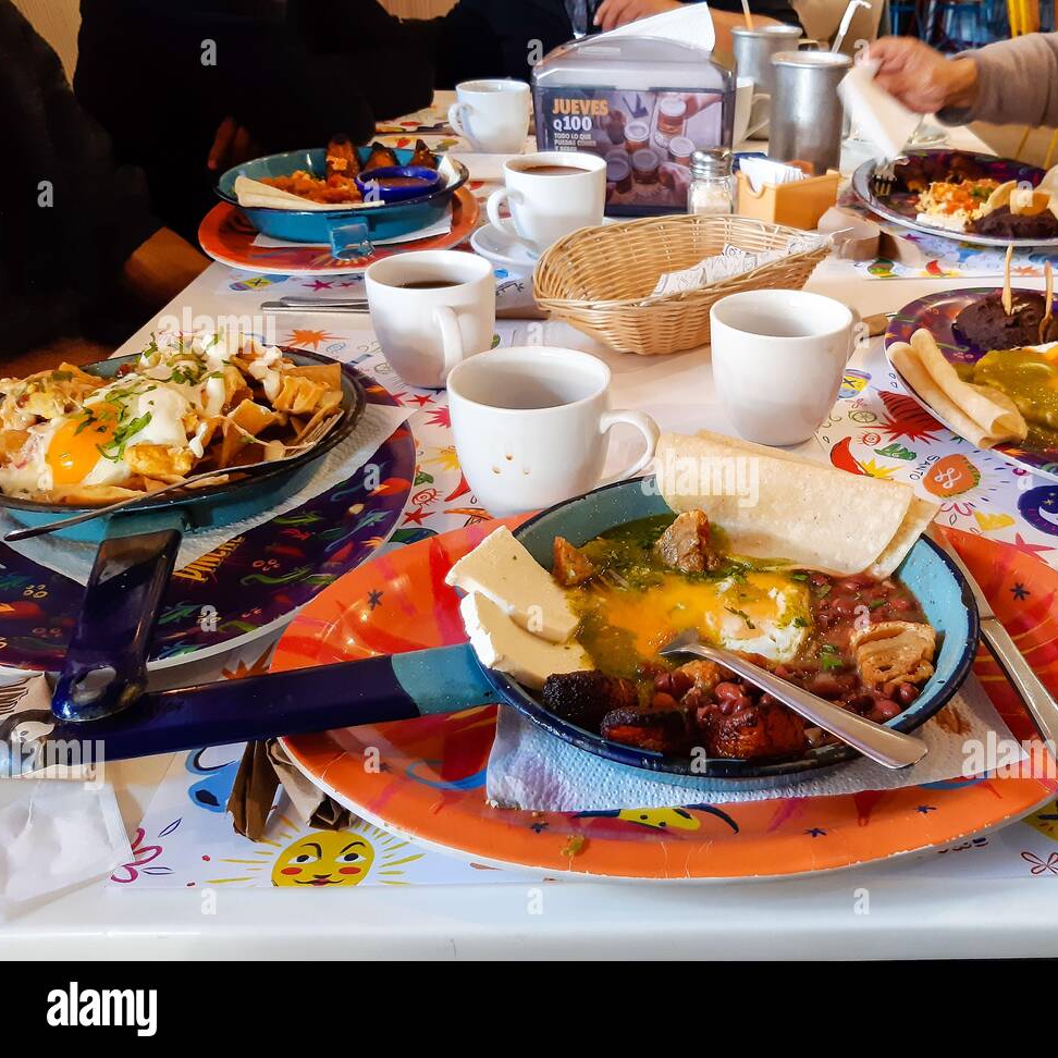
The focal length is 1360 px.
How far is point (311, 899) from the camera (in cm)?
43.6
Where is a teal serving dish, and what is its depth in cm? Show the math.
Position in the image: (481, 684)
Edge pixels: (57, 733), (976, 627)
Size in pixels = sqrt((976 - 57)^2 + (733 - 627)^2) = 925 px
Real size ≈ 31.3 cm
Distance = focal length * real size / size in pixels = 1360 * 31.3 / 925 = 46.0 cm
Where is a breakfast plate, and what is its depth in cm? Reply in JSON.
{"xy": [676, 836], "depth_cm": 44.4}
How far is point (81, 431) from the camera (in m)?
0.586
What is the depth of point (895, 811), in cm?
44.9
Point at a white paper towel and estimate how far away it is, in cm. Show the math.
Position in the image: (623, 788)
Edge pixels: (491, 779), (1021, 750)
Size in pixels = sqrt((1021 - 491)^2 + (779 - 750)^2) = 531 px
Real size ≈ 17.7 cm
Distance = focal length * real size / size in pixels = 1360 * 17.7 / 531 = 45.3 cm
